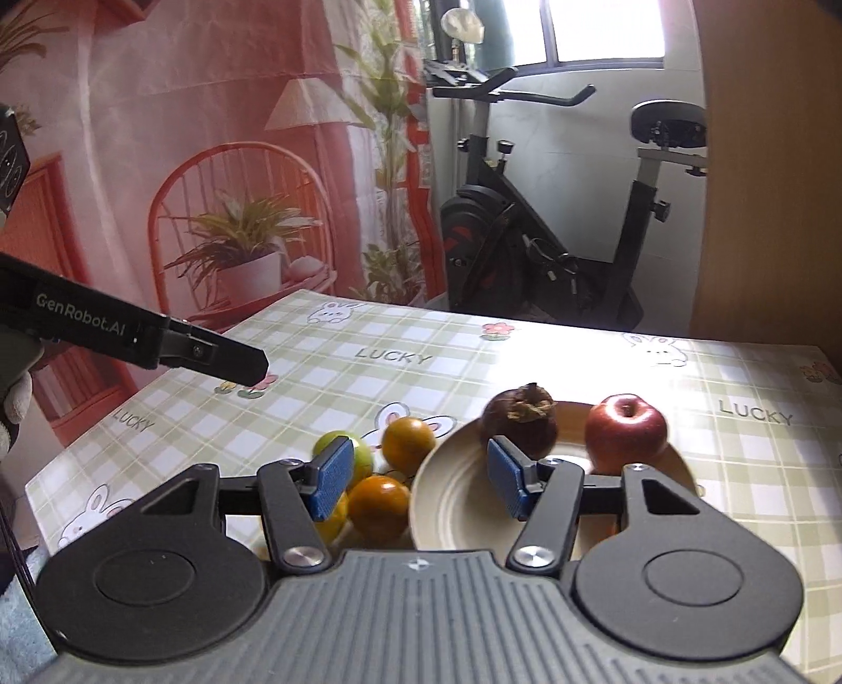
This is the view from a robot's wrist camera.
Q1. I'm curious how wide the orange citrus is.
A1. 37 millimetres

Q2. What's nearer the camera in this picture, the plate or the apple?
A2. The apple

Q3. Please estimate how far the purple fruit located at [521, 426] lies from the orange citrus located at [408, 444].
A3. 82 millimetres

Q4. Camera distance of the orange citrus?
A4. 280 millimetres

